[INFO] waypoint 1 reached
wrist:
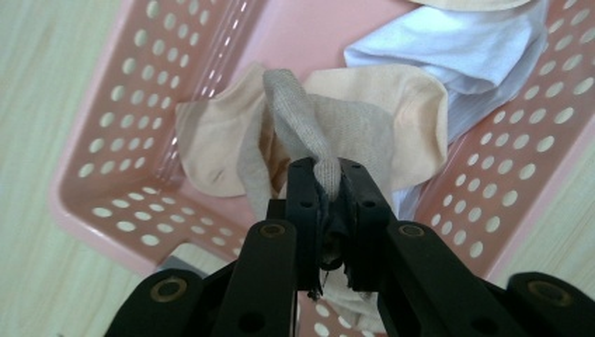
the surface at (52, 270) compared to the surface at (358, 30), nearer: the surface at (358, 30)
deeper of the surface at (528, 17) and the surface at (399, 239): the surface at (528, 17)
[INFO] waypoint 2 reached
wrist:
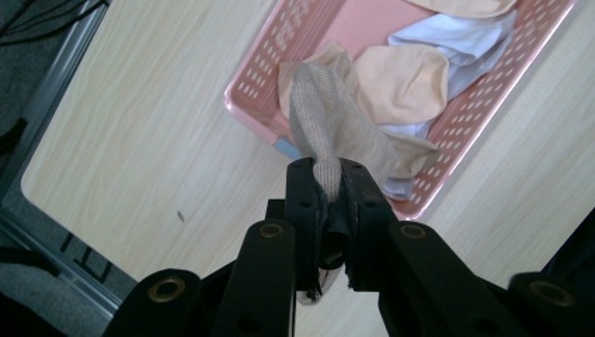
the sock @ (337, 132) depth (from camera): 0.172 m
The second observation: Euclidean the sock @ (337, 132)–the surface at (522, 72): 0.187 m
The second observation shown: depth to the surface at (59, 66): 1.098 m
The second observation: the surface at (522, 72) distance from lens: 0.247 m
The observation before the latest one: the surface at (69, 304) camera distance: 0.253 m
